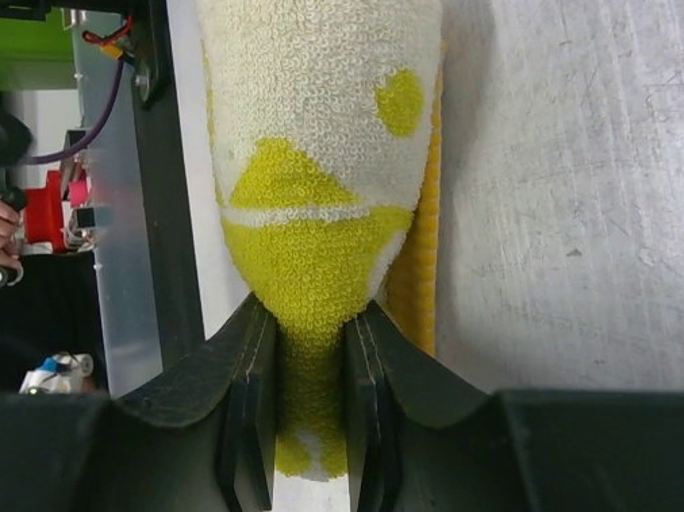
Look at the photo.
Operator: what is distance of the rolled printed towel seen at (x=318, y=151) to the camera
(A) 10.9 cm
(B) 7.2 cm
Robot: (A) 10.9 cm
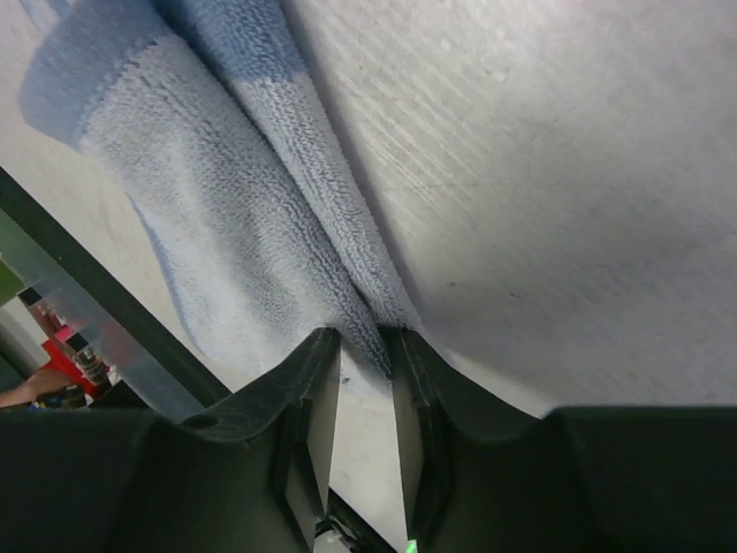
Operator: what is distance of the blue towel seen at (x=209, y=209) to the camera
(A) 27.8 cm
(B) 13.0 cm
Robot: (B) 13.0 cm
